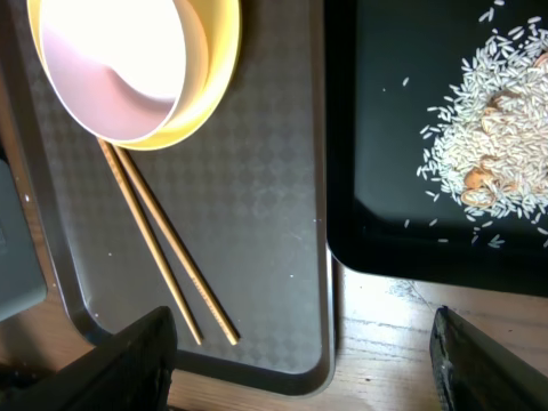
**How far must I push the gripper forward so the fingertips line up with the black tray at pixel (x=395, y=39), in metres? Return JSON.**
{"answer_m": 0.176}

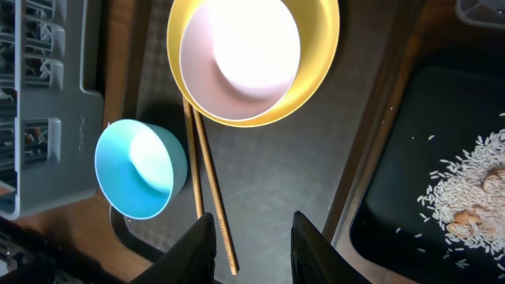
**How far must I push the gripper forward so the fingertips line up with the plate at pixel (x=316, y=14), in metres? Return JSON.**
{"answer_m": 0.197}

